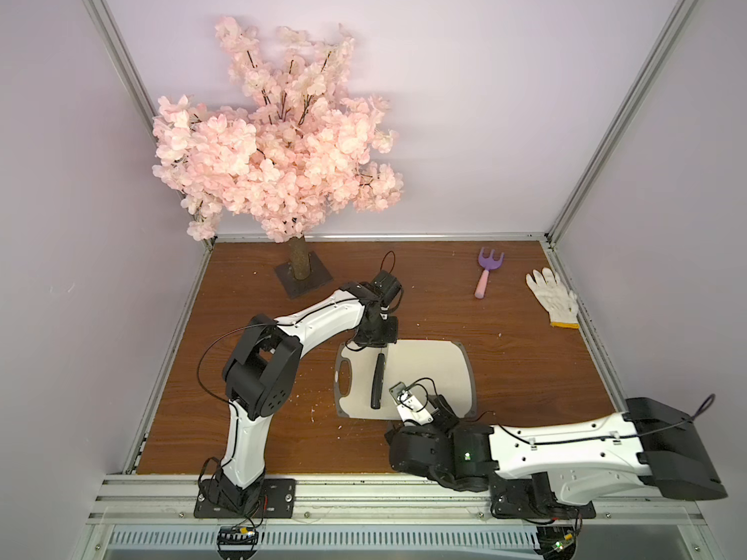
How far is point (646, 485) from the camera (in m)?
0.469
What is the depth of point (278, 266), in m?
1.159
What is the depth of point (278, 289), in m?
1.116
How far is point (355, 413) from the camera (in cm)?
85.7
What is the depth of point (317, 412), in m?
0.871
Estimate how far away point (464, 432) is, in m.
0.552
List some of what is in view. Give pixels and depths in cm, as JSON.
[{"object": "white work glove", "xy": [561, 305], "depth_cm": 105.2}, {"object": "purple pink garden fork", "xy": [488, 263], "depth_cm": 114.7}, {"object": "aluminium front rail frame", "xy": [416, 525], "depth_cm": 72.4}, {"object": "dark metal tree base plate", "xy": [319, 276], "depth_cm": 113.9}, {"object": "pink artificial blossom tree", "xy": [282, 156], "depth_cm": 73.5}]
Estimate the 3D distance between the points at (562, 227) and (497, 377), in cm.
59.1
